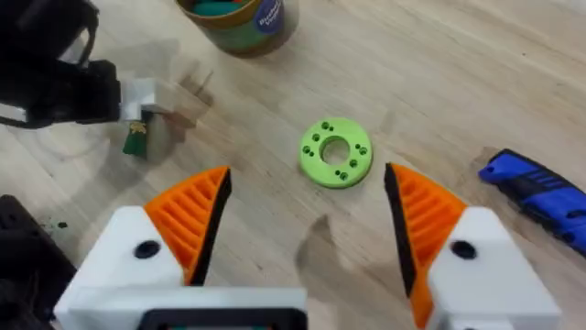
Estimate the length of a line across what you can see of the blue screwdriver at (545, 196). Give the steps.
True size ~ 5.1 cm
Opposite edges: (530, 217), (560, 176)
Size in pixels = sqrt((560 - 530)**2 + (217 - 176)**2) = 51 px
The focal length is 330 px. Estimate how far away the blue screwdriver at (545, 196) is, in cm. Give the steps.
Depth = focal length * true size / size in pixels = 330 * 5.1 / 51 = 33.0 cm
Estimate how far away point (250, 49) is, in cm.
47.9
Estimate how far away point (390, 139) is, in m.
0.417
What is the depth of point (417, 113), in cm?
41.9
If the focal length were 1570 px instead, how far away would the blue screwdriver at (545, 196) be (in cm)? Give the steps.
Depth = focal length * true size / size in pixels = 1570 * 5.1 / 51 = 157.0 cm
